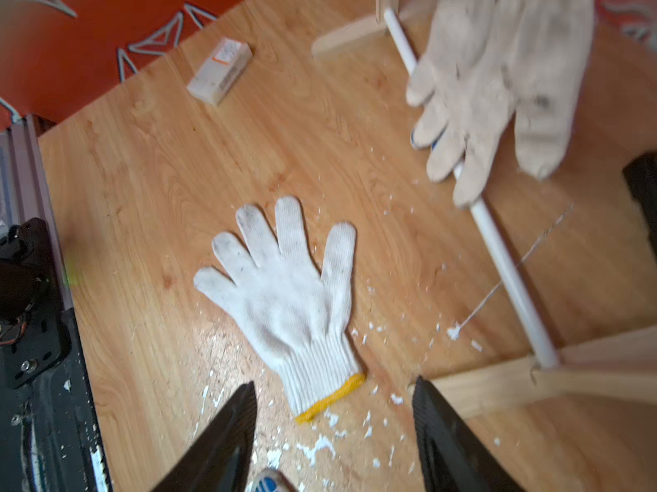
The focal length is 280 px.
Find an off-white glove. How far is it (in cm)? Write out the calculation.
Position in the image: (289, 306)
Edge pixels: (239, 209), (364, 376)
Apparent size = sqrt((364 - 239)^2 + (376 - 209)^2) = 209 px
Real size ≈ 21.3 cm
Depth = focal length * real size / apparent size = 280 * 21.3 / 209 = 28.5 cm
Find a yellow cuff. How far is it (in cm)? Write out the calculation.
Position in the image: (357, 378)
Edge pixels: (299, 422), (364, 374)
Apparent size = sqrt((364 - 299)^2 + (422 - 374)^2) = 81 px
Real size ≈ 6.9 cm
Depth = focal length * real size / apparent size = 280 * 6.9 / 81 = 23.9 cm
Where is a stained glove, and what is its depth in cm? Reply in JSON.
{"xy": [524, 76], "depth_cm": 16.5}
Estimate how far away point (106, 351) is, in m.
0.307
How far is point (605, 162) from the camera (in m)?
0.277
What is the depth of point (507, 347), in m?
0.243
